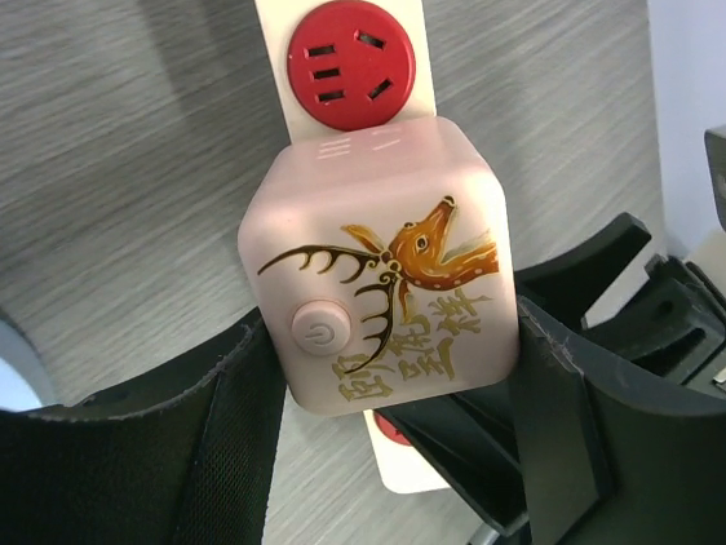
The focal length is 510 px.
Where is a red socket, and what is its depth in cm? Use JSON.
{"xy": [352, 56], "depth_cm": 13.9}
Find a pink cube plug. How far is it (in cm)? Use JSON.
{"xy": [386, 267], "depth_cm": 10.6}
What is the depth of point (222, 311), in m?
0.20
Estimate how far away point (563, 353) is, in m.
0.10
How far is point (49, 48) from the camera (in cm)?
15.2
